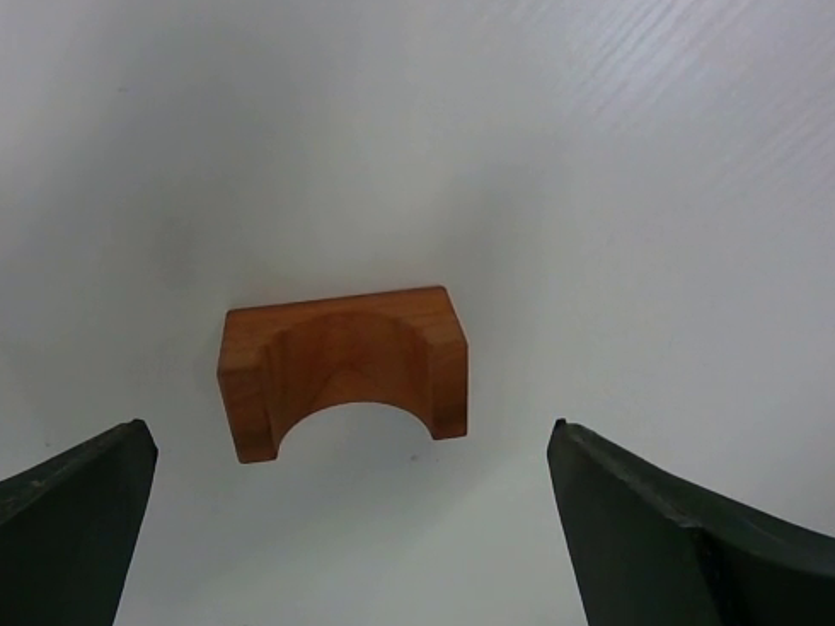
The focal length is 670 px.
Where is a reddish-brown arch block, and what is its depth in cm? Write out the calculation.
Location: (389, 347)
Edges: (219, 388), (467, 360)
Size in pixels = sqrt((467 - 219)**2 + (388 - 360)**2) = 250 px
Physical size ~ 5.9 cm
Depth = focal length * physical size / size in pixels = 670 * 5.9 / 250 = 15.8 cm
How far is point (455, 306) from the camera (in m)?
0.186
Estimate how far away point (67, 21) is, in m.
0.137
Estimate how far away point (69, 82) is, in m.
0.144
